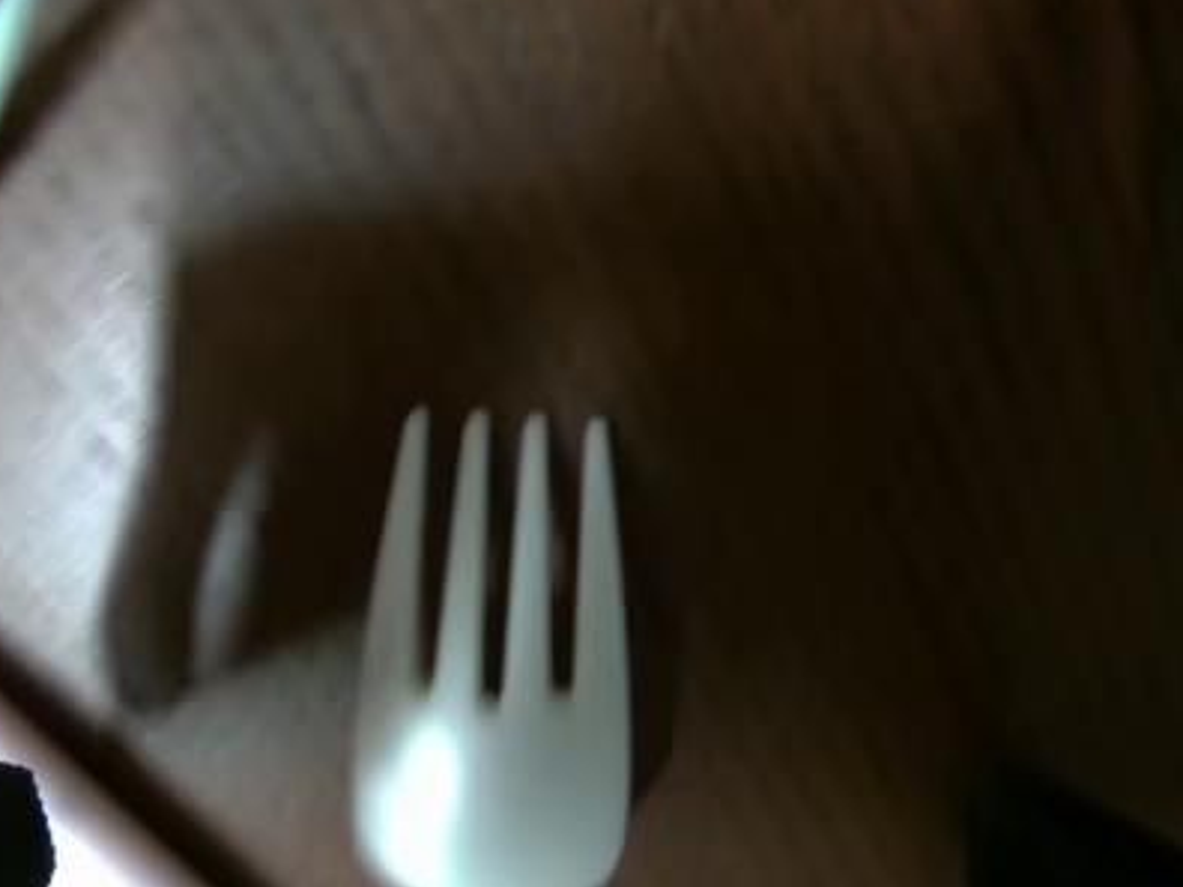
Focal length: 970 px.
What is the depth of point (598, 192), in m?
0.08
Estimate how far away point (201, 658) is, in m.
0.10
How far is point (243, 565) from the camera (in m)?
0.09
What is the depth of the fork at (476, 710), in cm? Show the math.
True size ≈ 2.6 cm
Edges: (359, 710), (628, 710)
Apparent size = 628 - 359 = 269 px
Distance from the camera = focal length · true size / apparent size = 970 · 2.6 / 269 = 9.4 cm
